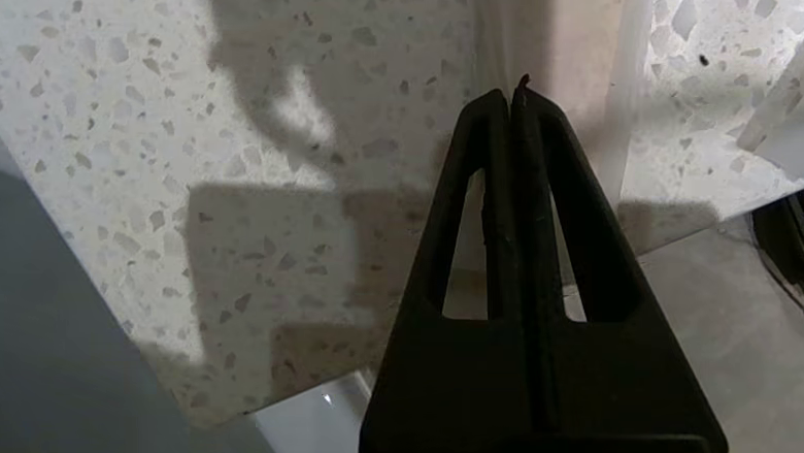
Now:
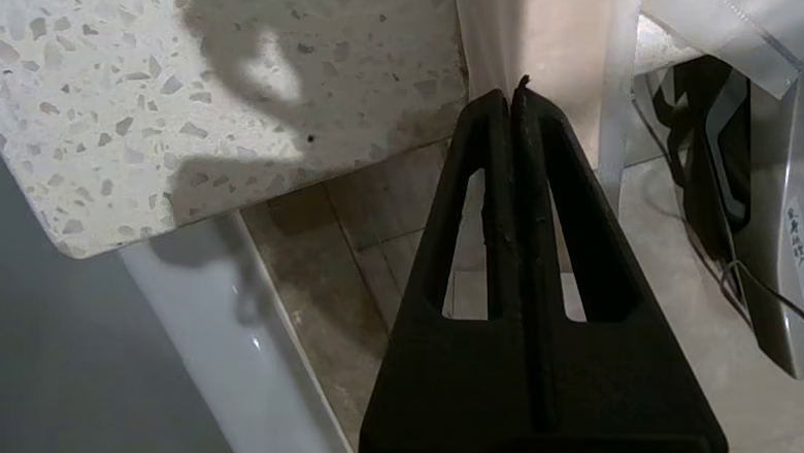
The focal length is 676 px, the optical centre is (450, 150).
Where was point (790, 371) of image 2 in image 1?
out of view
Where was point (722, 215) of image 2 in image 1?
[797, 238]
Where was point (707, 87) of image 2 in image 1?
hidden
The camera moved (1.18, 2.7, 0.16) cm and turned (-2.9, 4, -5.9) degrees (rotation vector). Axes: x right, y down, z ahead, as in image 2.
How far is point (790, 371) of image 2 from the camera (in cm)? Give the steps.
Match in image 1: out of view, so can't triangulate
Depth ≈ 82.7 cm
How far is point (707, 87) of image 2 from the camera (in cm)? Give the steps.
Match in image 1: hidden, so can't triangulate
Depth ≈ 78.7 cm
